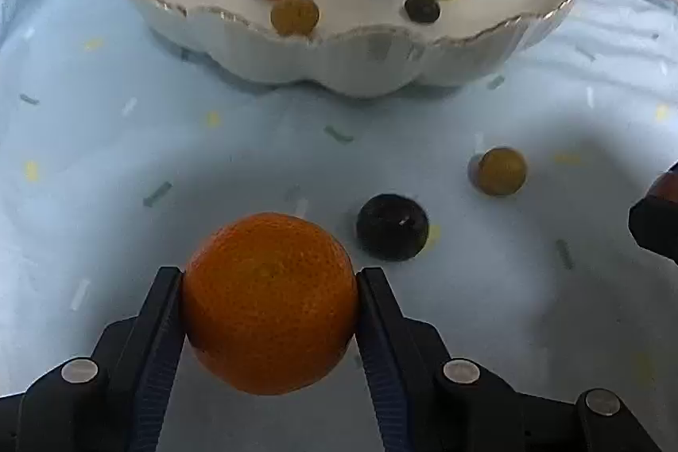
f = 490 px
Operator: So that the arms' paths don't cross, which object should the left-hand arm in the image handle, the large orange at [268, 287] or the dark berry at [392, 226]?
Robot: The large orange.
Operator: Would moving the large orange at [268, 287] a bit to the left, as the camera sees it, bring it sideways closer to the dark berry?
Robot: No.
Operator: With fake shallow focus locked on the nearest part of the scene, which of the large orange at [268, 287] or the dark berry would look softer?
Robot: The dark berry.
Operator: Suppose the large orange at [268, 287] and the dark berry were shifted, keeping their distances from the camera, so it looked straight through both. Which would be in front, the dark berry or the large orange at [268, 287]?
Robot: The large orange.
